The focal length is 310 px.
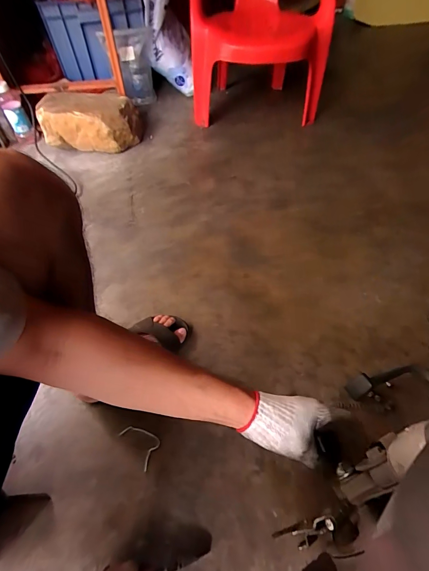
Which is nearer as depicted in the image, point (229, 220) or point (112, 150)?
point (229, 220)

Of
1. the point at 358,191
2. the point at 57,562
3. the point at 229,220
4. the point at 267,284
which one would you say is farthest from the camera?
the point at 358,191

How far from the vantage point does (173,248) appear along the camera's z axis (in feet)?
2.815

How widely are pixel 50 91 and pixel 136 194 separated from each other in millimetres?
524

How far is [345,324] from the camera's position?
0.734 metres

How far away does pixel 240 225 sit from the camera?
91.3cm

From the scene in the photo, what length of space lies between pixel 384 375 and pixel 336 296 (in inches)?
8.70

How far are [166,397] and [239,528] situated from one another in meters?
0.347

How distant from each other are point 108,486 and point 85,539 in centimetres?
8.2

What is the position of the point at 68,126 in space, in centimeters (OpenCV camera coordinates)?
(-49.1, -53.4, 104.3)

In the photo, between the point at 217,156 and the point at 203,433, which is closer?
the point at 203,433

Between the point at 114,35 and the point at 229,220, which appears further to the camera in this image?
the point at 114,35

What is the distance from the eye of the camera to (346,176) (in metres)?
1.061

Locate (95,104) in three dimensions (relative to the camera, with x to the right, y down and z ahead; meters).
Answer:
(-0.414, -0.628, 1.077)

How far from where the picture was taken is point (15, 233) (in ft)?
0.981

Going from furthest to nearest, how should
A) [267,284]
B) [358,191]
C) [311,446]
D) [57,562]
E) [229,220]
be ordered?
1. [358,191]
2. [229,220]
3. [267,284]
4. [57,562]
5. [311,446]

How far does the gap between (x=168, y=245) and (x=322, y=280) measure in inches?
16.58

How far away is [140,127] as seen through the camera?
3.707 feet

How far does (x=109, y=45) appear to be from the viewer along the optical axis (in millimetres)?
1074

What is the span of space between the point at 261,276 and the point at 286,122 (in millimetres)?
717

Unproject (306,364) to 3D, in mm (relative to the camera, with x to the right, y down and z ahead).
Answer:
(203, 176, 687)

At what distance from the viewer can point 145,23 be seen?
1.093m

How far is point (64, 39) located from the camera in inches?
44.88
